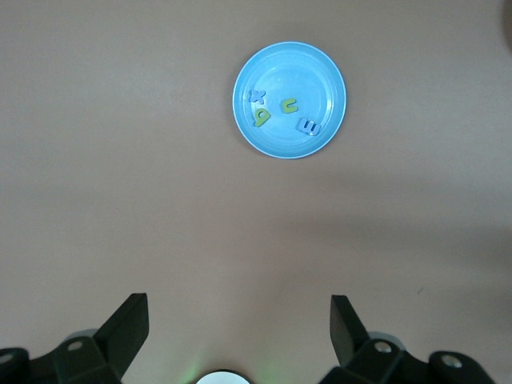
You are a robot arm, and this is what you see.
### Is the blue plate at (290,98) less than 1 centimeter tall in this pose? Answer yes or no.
no

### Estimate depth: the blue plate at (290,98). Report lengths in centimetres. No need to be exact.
about 56 centimeters

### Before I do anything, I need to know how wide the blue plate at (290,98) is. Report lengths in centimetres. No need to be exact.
about 20 centimeters

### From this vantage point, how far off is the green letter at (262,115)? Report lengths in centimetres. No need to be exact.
about 57 centimeters

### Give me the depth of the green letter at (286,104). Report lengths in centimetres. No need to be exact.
about 56 centimeters

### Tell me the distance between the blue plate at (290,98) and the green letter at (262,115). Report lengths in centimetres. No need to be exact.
about 6 centimeters

